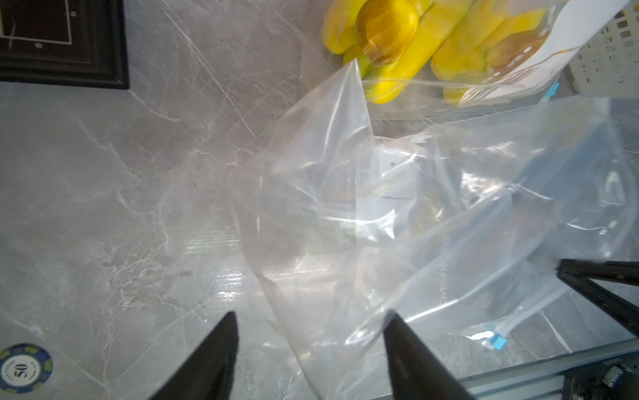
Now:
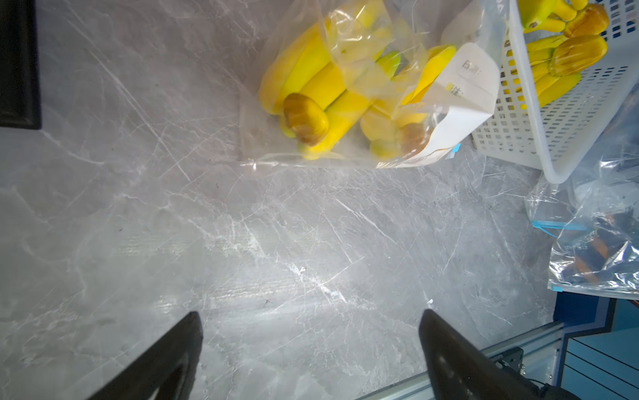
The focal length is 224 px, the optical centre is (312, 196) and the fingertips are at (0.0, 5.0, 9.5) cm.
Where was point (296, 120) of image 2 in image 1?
[375, 28]
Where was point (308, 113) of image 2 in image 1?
[392, 9]
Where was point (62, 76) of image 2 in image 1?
[144, 38]
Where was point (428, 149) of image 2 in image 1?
[541, 54]
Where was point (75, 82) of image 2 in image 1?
[154, 43]
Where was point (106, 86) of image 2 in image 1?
[179, 44]
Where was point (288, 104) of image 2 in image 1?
[365, 10]
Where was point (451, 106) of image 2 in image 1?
out of view
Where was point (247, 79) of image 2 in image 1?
[306, 27]
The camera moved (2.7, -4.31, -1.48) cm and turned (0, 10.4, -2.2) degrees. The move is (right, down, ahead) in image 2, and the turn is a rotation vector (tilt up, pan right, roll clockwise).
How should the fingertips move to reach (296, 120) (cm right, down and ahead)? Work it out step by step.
In image 1: (375, 28)
Lens distortion: small
Corrected for the turn = (375, 28) rotated by (0, -10.4, 2.2) degrees = (339, 36)
Parallax in y = 36 - 120 = -84 px
Pixels from centre = 36 - 196 = -160 px
Depth = (focal length · move down - pixels from centre · move ahead) / parallax = (224 · (-4.31) - (-160) · (-1.48)) / (-84) = (-965.44 - 236.8) / (-84) = -1202.24 / (-84) = 14.3 cm
Right of the camera ≈ -1.1 cm
Down from the camera ≈ -4.5 cm
Offset = (right, down, depth) - fingertips = (-1.1, -4.5, 14.3) - (0.0, 5.0, 9.5) = (-1.1, -9.5, 4.8) cm
Is that point where the fingertips would close? no
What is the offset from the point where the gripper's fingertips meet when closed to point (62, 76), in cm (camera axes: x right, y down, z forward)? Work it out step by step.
In image 1: (144, 38)
Lens distortion: small
Corrected for the turn = (144, 38) rotated by (0, -10.4, 2.2) degrees = (77, 2)
Parallax in y = 2 - 76 = -74 px
Pixels from centre = 2 - 196 = -194 px
Depth = (focal length · move down - pixels from centre · move ahead) / parallax = (224 · (-4.31) - (-194) · (-1.48)) / (-74) = (-965.44 - 287.12) / (-74) = -1252.56 / (-74) = 16.9 cm
Right of the camera ≈ -19.0 cm
Down from the camera ≈ -8.5 cm
Offset = (right, down, depth) - fingertips = (-19.0, -8.5, 16.9) - (0.0, 5.0, 9.5) = (-19.0, -13.5, 7.4) cm
Is that point where the fingertips would close? no
